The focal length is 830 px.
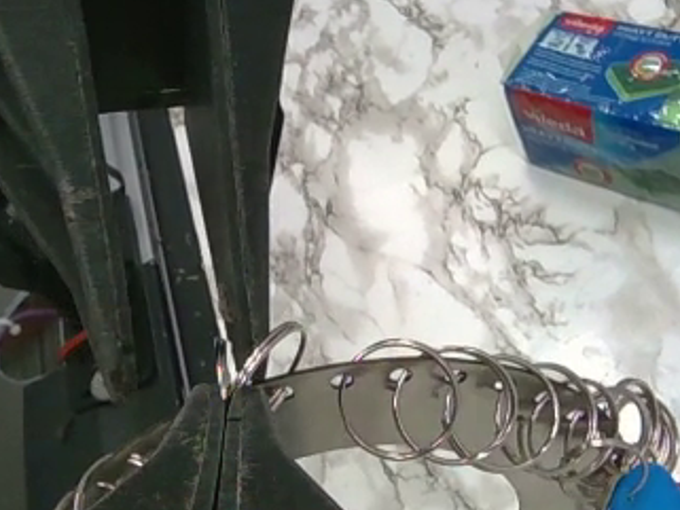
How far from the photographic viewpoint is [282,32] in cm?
14.7

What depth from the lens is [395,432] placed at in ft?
0.54

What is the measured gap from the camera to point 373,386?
0.16 metres

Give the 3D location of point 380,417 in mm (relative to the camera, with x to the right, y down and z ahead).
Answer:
(8, 32, 161)

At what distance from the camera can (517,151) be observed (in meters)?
0.56

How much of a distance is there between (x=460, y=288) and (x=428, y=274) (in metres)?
0.03

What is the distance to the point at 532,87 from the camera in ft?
1.57

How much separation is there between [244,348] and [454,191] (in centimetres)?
41.8

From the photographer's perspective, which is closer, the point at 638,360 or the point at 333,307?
the point at 638,360

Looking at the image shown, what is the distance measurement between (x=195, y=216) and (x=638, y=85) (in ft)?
1.11

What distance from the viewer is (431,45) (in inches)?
25.55

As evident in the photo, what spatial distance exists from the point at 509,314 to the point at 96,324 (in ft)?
1.23

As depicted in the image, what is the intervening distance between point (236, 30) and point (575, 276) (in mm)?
379

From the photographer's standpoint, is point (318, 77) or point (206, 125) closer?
point (206, 125)

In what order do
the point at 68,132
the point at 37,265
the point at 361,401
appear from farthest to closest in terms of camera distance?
the point at 37,265 > the point at 361,401 > the point at 68,132

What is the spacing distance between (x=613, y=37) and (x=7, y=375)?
48.3 cm

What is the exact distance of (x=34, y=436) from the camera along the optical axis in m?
0.57

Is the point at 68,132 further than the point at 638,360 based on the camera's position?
No

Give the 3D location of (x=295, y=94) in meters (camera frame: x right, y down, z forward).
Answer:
(-0.037, -0.130, 0.681)

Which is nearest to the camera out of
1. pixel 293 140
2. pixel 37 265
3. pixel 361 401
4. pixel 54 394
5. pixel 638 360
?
pixel 361 401

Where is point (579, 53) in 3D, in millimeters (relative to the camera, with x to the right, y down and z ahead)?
(132, -112, 481)

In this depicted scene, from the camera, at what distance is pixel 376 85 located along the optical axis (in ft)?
2.12

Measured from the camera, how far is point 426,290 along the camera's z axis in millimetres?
521
